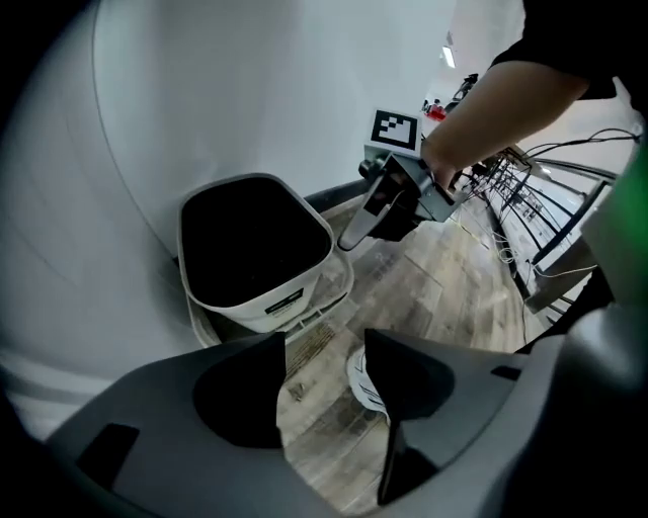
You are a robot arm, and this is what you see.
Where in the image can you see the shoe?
362,376
